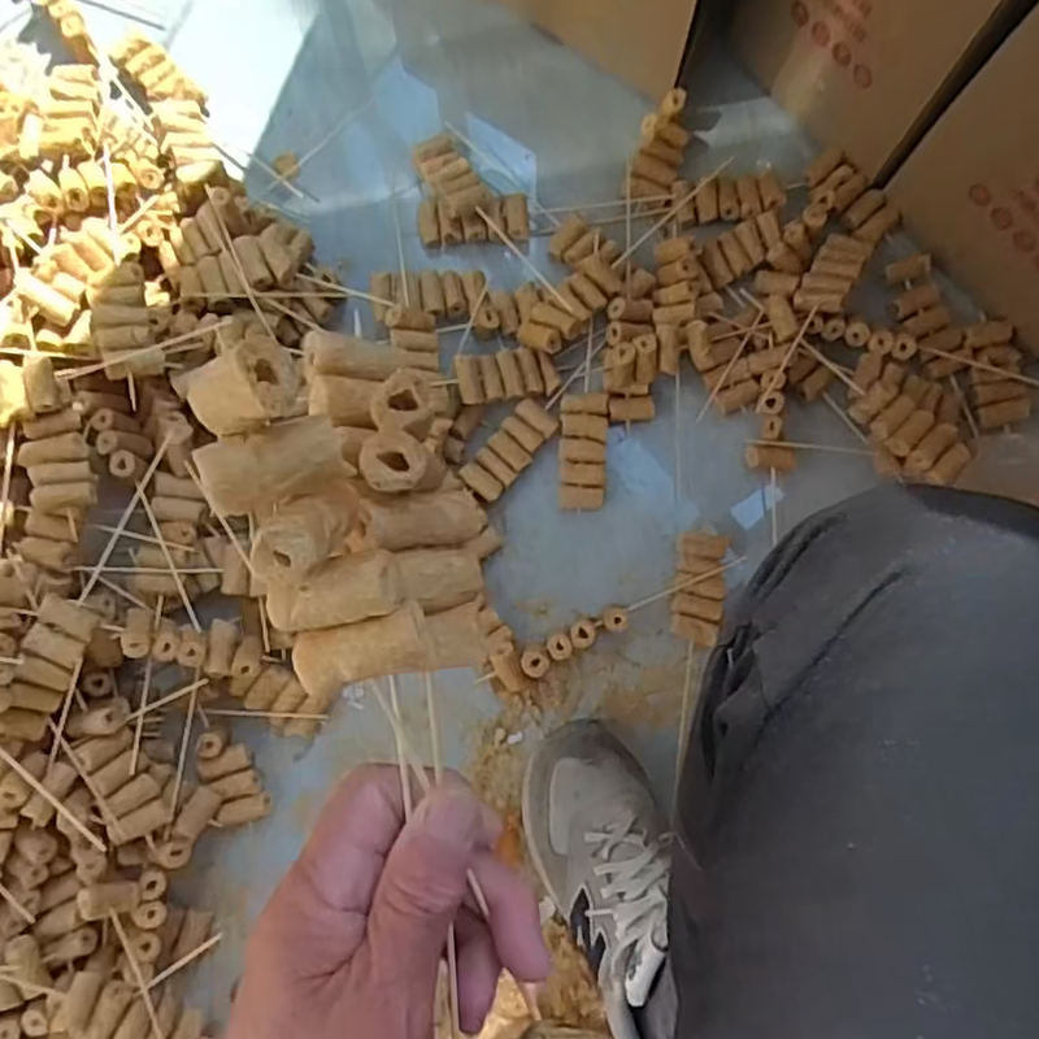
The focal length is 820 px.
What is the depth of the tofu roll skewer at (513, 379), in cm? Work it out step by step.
Endpoints: (455, 382), (557, 371)
Real span ~ 8.2 cm
Span in pixels = sqrt((557 - 455)**2 + (382 - 371)**2) = 103 px
Depth = focal length * real span / span in pixels = 820 * 8.2 / 103 = 65.3 cm
